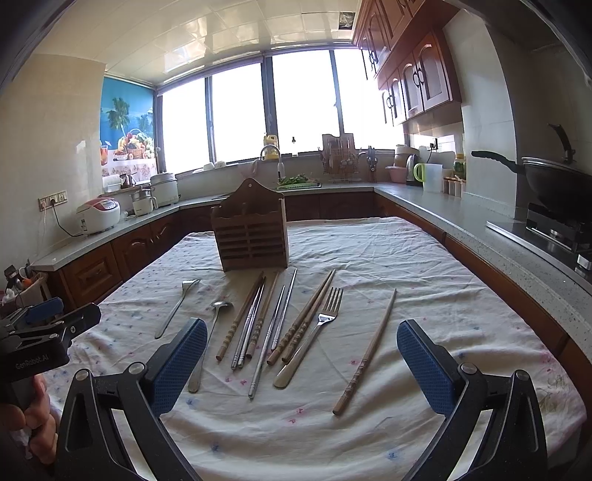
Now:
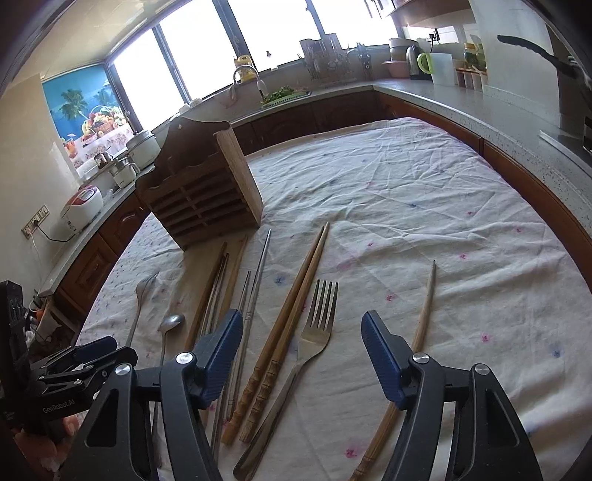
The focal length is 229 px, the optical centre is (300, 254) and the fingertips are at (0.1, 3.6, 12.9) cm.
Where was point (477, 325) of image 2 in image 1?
[419, 314]
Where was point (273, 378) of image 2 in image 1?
[305, 328]
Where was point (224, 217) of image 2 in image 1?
[265, 255]
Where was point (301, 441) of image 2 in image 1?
[322, 358]
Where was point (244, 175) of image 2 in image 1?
[285, 232]
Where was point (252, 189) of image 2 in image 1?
[287, 243]
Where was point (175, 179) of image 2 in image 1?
[243, 218]
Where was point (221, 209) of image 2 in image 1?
[266, 248]
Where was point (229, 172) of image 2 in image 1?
[281, 226]
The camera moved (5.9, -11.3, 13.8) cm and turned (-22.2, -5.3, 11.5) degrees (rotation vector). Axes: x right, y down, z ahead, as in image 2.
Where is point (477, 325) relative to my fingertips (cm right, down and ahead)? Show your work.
In image 1: (419, 314)
Lens distortion: too large to triangulate
Depth by eye ≈ 12.6 cm
Right of the camera ≈ 13.2 cm
Down from the camera ≈ 5.3 cm
From the fingertips = (right, down, depth) - fingertips = (13.2, 5.3, 12.6) - (0.1, 3.6, 12.9) = (13.1, 1.7, -0.3) cm
Would closing now pinch that exact spot? no
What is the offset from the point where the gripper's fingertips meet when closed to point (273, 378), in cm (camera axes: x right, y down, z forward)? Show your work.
In image 1: (305, 328)
Lens distortion: significant, but it mostly cancels in the depth
With the camera's turn undone = (305, 328) rotated by (22.2, 5.3, -11.5) degrees = (331, 233)
Parallax in y = 233 - 378 = -145 px
Pixels from centre = 233 - 254 = -21 px
Depth = (focal length · move down - pixels from centre · move ahead) / parallax = (229 · (-11.3) - (-21) · 13.8) / (-145) = (-2587.7 - (-289.8)) / (-145) = -2297.9 / (-145) = 15.8 cm
Right of the camera ≈ -2.1 cm
Down from the camera ≈ 9.6 cm
From the fingertips = (right, down, depth) - fingertips = (-2.1, 9.6, 15.8) - (0.1, 3.6, 12.9) = (-2.2, 6.0, 2.9) cm
Would closing now pinch that exact spot? no
